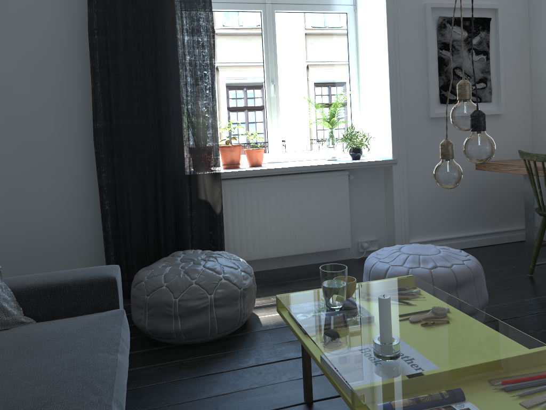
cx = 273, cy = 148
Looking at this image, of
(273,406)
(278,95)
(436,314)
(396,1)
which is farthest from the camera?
(436,314)

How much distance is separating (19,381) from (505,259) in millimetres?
3268

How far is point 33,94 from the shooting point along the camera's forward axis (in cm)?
296

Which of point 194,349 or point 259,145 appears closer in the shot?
point 194,349

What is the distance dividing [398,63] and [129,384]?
110 inches

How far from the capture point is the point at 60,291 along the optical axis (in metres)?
1.84

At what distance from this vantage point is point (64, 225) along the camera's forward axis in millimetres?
3028

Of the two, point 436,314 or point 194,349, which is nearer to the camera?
point 194,349

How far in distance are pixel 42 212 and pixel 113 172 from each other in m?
0.53

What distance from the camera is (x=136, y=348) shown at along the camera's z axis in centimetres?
232

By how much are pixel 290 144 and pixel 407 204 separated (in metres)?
1.05

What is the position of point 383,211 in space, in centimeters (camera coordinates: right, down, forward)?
(88, 50, 375)

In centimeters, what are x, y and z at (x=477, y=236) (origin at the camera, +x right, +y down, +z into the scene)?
(168, 72, 385)

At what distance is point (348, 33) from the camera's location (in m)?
4.03

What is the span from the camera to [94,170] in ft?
10.1

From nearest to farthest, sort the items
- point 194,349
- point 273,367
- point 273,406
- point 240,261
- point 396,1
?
1. point 273,406
2. point 273,367
3. point 194,349
4. point 240,261
5. point 396,1

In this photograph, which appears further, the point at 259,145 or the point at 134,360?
the point at 259,145

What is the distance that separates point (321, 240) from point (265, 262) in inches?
17.7

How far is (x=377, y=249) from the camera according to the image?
371 cm

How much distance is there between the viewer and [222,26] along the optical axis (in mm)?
3748

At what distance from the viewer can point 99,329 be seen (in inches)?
64.6

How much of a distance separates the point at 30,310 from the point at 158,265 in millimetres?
788

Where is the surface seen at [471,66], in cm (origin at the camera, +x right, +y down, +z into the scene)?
(161, -67, 380)
